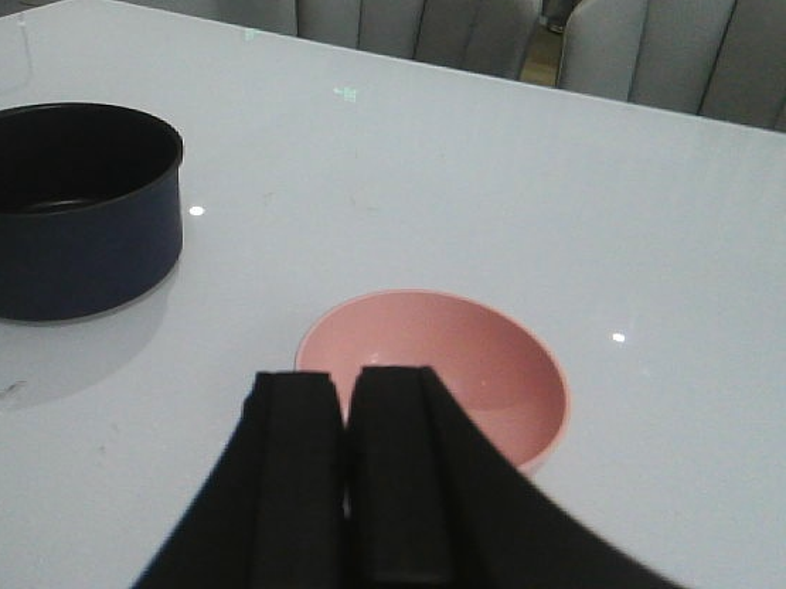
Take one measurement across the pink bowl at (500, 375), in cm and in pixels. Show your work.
Real size ~ 13.2 cm
Opposite edges: (311, 327), (568, 408)
Apparent size = sqrt((568 - 311)**2 + (408 - 327)**2) = 269 px
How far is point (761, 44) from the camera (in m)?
1.141
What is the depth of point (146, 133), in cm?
53.5
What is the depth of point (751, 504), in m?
0.362
